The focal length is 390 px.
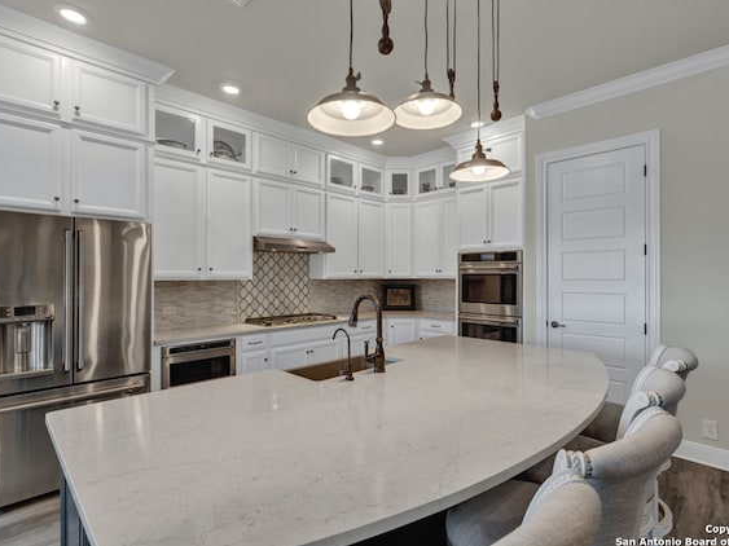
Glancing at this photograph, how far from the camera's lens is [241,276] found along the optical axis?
11.7ft

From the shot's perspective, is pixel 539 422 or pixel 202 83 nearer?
pixel 539 422

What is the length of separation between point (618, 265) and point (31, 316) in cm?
397

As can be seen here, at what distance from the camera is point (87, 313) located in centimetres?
245

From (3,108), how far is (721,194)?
14.7 feet

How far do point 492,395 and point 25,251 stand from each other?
2.58 meters

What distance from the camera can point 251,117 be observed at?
3.62 meters

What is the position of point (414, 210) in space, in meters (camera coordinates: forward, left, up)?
(4.80, -0.63, 0.77)

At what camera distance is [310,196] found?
4101mm

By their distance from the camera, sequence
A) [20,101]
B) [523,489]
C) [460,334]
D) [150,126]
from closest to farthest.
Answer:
1. [523,489]
2. [20,101]
3. [150,126]
4. [460,334]

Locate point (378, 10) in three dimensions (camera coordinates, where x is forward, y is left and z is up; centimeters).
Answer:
(218, -8, 145)

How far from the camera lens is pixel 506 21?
224 cm

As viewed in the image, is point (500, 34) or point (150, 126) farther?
point (150, 126)

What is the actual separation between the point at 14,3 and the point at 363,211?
3187 millimetres

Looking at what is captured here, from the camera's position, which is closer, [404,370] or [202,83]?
[404,370]

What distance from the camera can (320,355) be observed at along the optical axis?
153 inches

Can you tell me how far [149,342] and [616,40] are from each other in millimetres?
3628

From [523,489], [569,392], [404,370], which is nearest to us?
[523,489]

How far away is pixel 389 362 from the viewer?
2.19 metres

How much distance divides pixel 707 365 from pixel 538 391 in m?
2.02

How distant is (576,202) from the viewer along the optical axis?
328cm

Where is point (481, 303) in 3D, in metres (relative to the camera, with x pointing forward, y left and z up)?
(3.90, -1.17, -0.31)

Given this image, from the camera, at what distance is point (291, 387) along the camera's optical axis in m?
1.64
